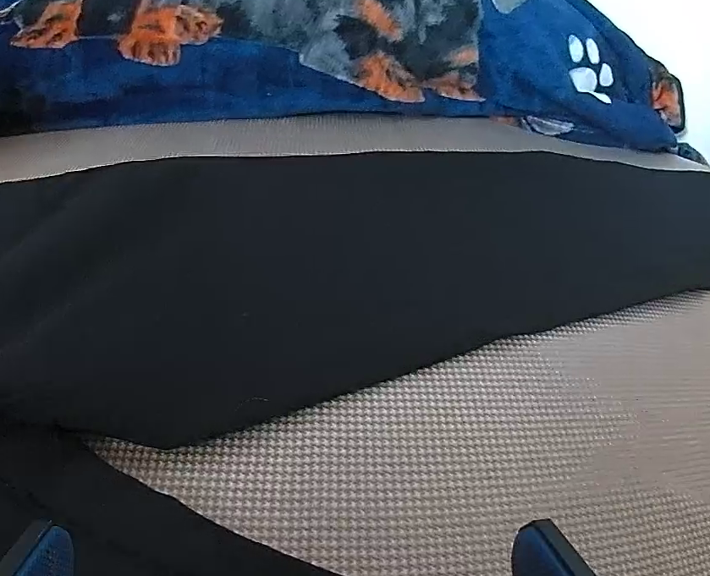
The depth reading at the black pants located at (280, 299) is 0.226 m.
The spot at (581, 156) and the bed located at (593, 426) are 0.302 m apart.
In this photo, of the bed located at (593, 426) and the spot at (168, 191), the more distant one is the spot at (168, 191).
